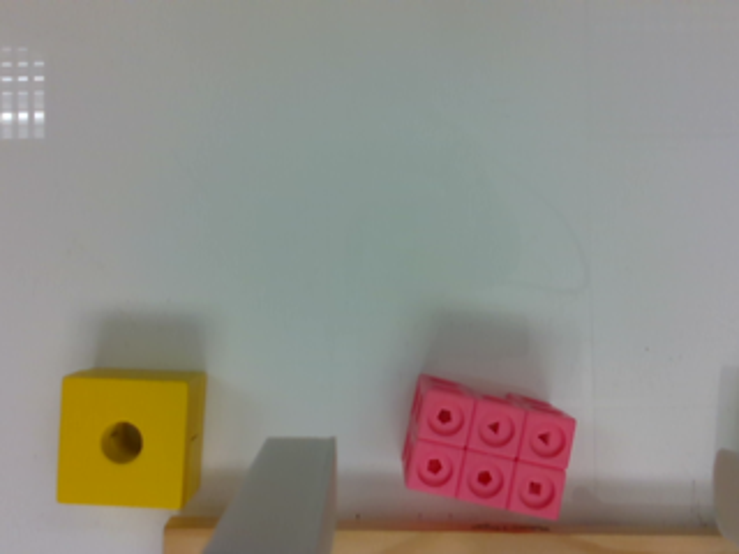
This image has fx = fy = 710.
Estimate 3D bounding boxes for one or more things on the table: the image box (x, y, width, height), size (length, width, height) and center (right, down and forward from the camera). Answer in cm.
pink connecting cube block: [411, 374, 65, 74], [2.2, 2.2, 3.7], [2.8, 5.2, 28.9] cm
yellow cube with hole: [58, 369, 148, 141], [5.1, 5.1, 2.8], [-9.5, 6.4, 29.4] cm

